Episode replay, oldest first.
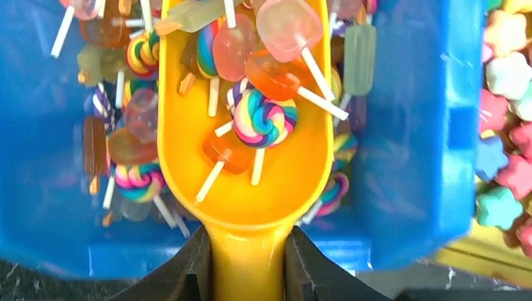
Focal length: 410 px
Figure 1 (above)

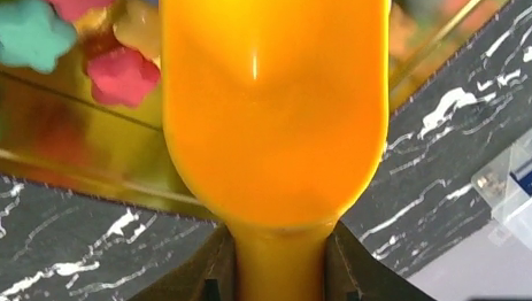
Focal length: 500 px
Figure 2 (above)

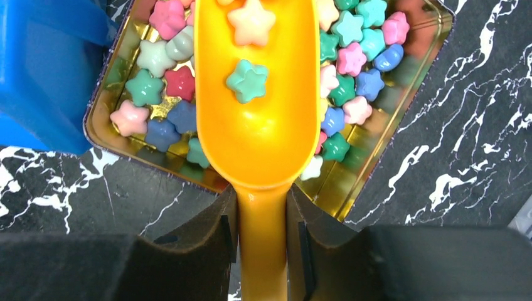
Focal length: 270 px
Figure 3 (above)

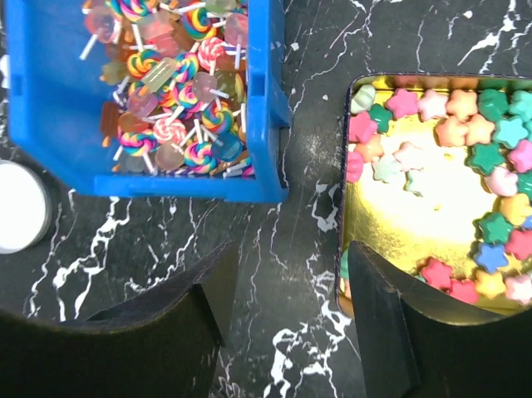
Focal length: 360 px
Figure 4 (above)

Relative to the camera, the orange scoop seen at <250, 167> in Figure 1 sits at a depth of 158 millimeters.
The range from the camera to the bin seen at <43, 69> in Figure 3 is 97 millimeters.
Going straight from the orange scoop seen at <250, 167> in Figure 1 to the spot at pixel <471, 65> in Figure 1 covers 81 millimeters.
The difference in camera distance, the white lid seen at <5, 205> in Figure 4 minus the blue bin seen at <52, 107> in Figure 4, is 118 millimeters.
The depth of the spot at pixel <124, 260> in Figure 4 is 338 millimeters.
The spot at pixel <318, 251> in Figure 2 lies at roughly 125 millimeters from the camera.
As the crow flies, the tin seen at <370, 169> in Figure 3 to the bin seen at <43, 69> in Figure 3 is 182 millimeters.
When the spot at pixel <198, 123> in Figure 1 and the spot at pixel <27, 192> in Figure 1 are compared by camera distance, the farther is the spot at pixel <198, 123> in Figure 1.
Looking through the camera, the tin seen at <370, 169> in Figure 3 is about 187 millimeters away.
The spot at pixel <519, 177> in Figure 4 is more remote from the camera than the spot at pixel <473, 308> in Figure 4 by 178 millimeters.
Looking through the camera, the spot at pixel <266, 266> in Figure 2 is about 122 millimeters away.
